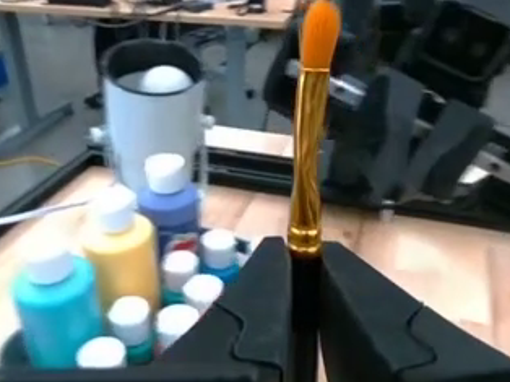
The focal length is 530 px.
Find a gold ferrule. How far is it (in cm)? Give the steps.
Location: (311, 96)
Endpoints: (304, 254), (312, 69)
Apparent size = sqrt((312 - 304)^2 + (254 - 69)^2) = 185 px
Actual size ≈ 3.4 cm
Distance = focal length * actual size / apparent size = 530 * 3.4 / 185 = 9.7 cm
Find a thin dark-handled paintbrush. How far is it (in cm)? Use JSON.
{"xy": [322, 25], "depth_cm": 9.3}
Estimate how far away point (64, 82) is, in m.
3.485
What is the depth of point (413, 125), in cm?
28.1
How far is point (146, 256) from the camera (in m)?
0.369
